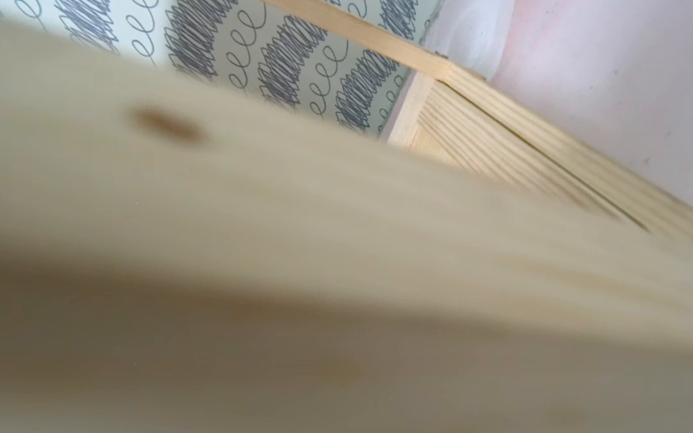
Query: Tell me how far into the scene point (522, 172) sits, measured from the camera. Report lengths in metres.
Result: 0.124 metres
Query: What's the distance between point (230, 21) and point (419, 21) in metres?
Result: 0.123 metres
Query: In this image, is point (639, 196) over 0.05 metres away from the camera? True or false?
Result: true
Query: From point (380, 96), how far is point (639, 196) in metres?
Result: 0.235 metres
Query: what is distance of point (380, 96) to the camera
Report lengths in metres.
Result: 0.312 metres
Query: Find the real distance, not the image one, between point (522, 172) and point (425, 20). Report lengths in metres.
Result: 0.198 metres
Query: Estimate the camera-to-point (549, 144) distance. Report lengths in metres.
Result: 0.118 metres
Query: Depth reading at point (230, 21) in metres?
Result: 0.269 metres
